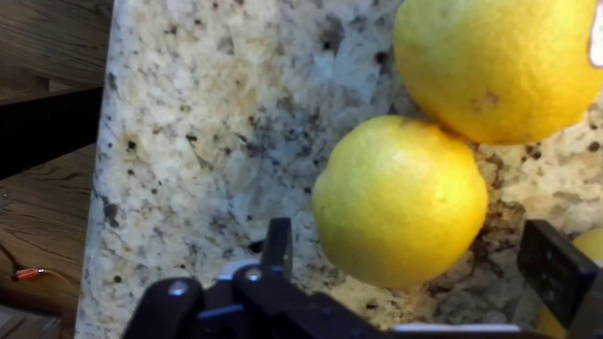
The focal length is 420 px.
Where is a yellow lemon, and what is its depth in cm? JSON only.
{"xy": [399, 202], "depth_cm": 13.3}
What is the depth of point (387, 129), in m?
0.143
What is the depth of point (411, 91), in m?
0.145
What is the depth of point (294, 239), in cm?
20.3
